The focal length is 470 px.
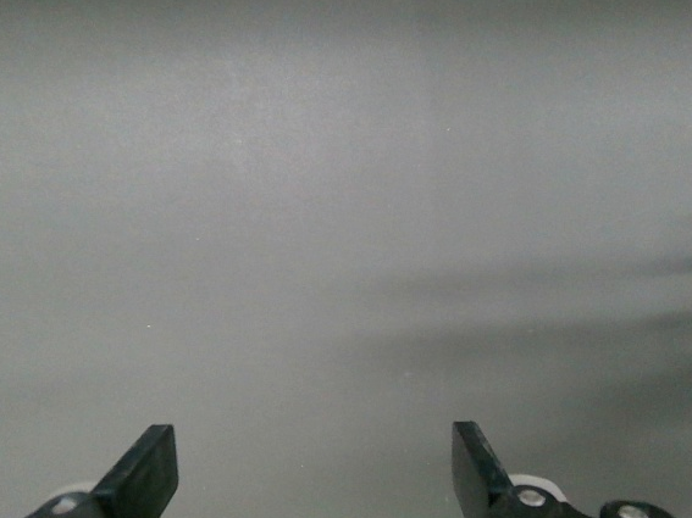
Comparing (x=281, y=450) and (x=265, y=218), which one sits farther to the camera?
(x=281, y=450)

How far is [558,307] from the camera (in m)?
0.560

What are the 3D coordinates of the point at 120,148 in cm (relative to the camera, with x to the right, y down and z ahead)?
(-25.5, -12.5, 53.6)

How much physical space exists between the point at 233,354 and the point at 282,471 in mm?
171

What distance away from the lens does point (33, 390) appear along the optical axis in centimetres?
59.0

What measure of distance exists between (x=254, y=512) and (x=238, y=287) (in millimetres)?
310

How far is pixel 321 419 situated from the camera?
23.23 inches

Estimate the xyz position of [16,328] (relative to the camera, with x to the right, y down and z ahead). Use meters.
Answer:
(-0.407, 0.086, 0.576)

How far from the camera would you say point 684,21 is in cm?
50.4

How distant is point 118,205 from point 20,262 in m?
0.144

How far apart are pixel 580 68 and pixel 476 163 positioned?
0.481 feet

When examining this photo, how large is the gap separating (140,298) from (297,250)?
0.652 feet

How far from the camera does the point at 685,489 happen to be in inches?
23.53

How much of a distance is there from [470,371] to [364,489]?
0.211 meters

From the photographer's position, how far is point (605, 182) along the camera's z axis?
534mm

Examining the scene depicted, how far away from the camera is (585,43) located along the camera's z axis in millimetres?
509

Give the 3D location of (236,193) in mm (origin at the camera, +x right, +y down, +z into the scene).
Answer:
(-125, -75, 543)

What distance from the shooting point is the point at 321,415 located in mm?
589

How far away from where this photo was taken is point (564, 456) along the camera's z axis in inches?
23.35

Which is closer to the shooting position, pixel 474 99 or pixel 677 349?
pixel 474 99
